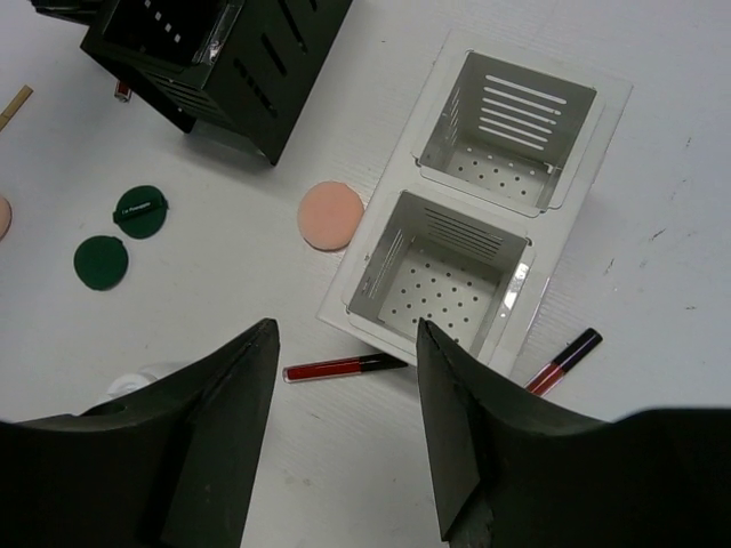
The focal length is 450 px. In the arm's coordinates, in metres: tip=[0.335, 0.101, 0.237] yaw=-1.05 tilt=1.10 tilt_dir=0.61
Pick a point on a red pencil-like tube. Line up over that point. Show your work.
Red pencil-like tube: pixel (379, 362)
Spot straight below the gripper: (384, 346)
Gap right in the picture ≈ -0.021 m
Gap up in the picture ≈ -0.006 m
Picture right, in the arm's axes = (cos(yaw), sin(yaw)) = (cos(-1.05), sin(-1.05)) = (0.498, -0.867)
Picture up, in the arm's axes = (-sin(yaw), cos(yaw)) = (0.867, 0.498)
Move = gap right × picture right + gap up × picture up = -0.021 × (0.498, -0.867) + (-0.006) × (0.867, 0.498) = (-0.016, 0.015) m
Goal = tip + move = (0.335, 0.101) + (-0.016, 0.015) = (0.319, 0.116) m
Length of the move = √((-0.016)² + 0.015²) = 0.022 m
Lined up before moving (within 0.02 m)? 0.022 ≥ 0.02, so no
